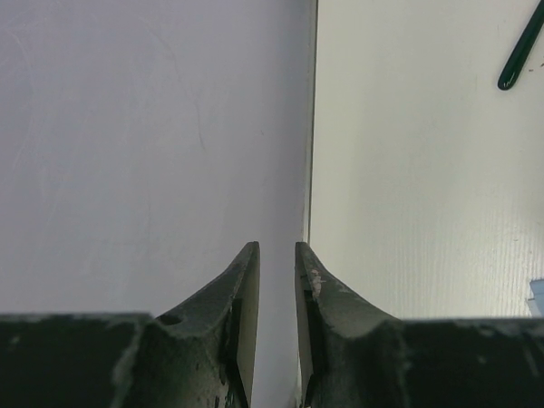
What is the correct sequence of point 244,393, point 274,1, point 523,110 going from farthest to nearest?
point 274,1 → point 523,110 → point 244,393

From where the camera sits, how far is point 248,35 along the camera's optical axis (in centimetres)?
47.6

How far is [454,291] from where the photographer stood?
0.352 meters

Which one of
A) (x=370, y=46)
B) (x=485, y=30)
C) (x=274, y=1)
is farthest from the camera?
(x=274, y=1)

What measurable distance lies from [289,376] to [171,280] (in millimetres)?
278

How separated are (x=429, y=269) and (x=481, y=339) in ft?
1.227

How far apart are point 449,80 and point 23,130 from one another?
0.410 meters

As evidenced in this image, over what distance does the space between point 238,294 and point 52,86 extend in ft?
1.078

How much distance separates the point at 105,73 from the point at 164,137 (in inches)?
3.35

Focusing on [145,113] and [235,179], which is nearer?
[145,113]

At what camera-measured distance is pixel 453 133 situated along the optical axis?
356mm

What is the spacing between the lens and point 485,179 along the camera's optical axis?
13.12 inches

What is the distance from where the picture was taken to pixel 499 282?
1.060ft

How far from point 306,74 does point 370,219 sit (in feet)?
0.859

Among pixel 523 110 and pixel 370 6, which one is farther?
pixel 370 6

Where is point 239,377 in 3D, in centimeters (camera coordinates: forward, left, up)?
(7.7, 0.7, -3.8)

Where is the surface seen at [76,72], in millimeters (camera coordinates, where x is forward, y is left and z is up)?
(337, 185, 125)

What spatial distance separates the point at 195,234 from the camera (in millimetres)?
435

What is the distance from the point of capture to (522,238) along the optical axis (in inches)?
12.23

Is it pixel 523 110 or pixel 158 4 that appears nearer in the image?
pixel 523 110

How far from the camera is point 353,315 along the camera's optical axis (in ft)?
0.246

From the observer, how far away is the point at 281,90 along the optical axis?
1.710 feet

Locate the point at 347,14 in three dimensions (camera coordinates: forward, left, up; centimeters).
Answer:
(45.4, -9.9, 24.8)
